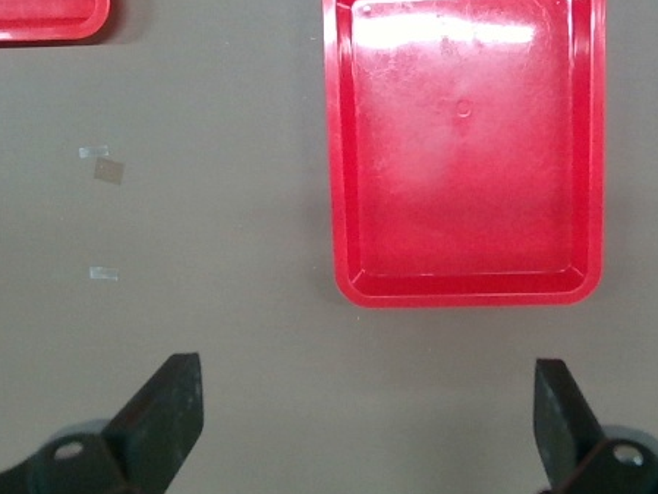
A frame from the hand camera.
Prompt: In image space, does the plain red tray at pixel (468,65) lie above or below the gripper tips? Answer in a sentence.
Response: In the photo, the plain red tray at pixel (468,65) is above the gripper tips.

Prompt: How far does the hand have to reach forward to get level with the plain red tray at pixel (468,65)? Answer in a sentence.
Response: The approach depth from the fingertips to the plain red tray at pixel (468,65) is about 0.414 m.

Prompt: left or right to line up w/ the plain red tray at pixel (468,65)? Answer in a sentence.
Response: With respect to the fingers, the plain red tray at pixel (468,65) is located on the right.

